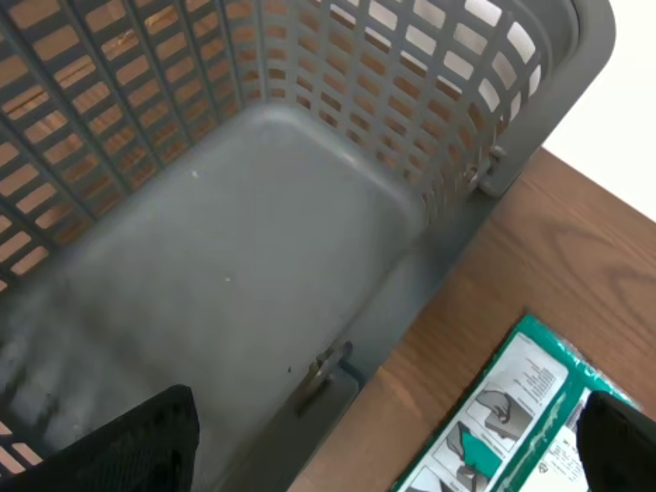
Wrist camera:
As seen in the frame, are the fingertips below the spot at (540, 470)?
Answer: no
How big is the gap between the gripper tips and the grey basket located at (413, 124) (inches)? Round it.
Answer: 14
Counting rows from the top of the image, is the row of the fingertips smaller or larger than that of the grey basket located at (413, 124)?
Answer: larger
